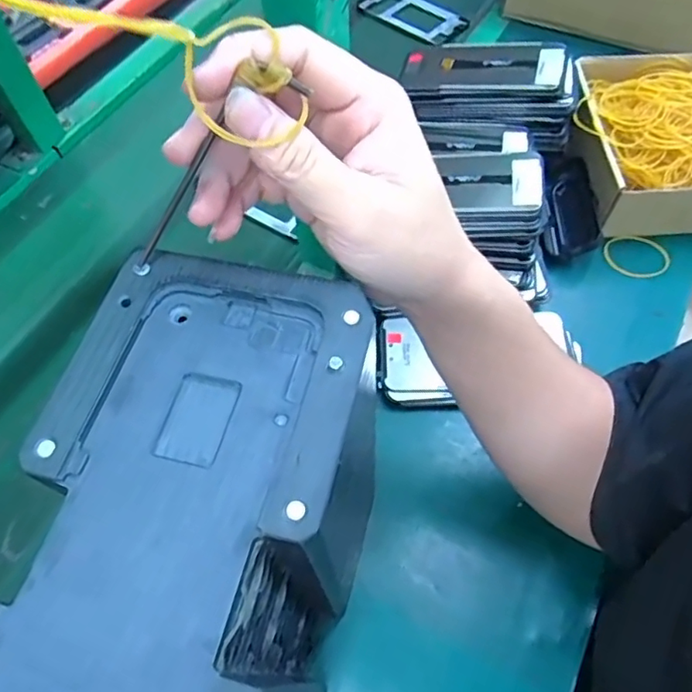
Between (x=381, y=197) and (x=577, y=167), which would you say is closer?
(x=381, y=197)

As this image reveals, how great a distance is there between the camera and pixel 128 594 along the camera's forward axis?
0.589ft

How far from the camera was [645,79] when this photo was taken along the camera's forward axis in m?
0.58

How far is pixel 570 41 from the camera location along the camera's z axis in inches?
29.79

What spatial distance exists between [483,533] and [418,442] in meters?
0.09

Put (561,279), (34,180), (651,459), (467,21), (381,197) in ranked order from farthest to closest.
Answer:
(467,21)
(34,180)
(561,279)
(651,459)
(381,197)

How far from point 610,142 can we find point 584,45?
0.30 metres

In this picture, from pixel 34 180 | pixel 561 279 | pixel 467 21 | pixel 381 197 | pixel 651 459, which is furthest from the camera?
pixel 467 21

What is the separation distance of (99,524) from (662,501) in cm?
28.3

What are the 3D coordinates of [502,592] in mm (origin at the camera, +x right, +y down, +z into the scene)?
(115, 181, 418)

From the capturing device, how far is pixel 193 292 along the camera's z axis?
0.780ft

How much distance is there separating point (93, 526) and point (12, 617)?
3.4 cm

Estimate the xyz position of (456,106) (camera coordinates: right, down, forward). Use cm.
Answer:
(11.1, -24.1, 56.2)

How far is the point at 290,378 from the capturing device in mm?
218

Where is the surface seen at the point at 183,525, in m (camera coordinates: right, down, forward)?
(-0.055, 0.061, 0.191)

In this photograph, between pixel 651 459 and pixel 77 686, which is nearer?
pixel 77 686

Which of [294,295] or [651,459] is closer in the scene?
[294,295]

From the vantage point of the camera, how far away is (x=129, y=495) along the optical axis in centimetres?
19.6

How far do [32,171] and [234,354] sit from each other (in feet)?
1.89

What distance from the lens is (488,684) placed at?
0.39 meters

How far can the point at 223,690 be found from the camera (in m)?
0.16

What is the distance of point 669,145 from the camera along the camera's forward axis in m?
0.53

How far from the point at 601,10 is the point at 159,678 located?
0.91 metres
